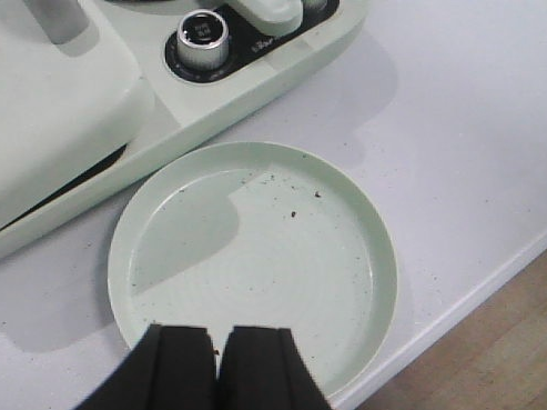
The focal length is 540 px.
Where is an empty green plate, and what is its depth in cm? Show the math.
Pixel: (253, 267)
Opposite edges: (118, 224), (396, 294)
Apparent span = √((396 − 118)² + (294 − 224)²) = 287 px
Physical span ≈ 18.3 cm
Depth = focal length × physical span ÷ apparent span = 540 × 18.3 ÷ 287 = 34.4 cm
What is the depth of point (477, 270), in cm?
36.8
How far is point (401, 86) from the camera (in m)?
0.426
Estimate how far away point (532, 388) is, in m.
1.075
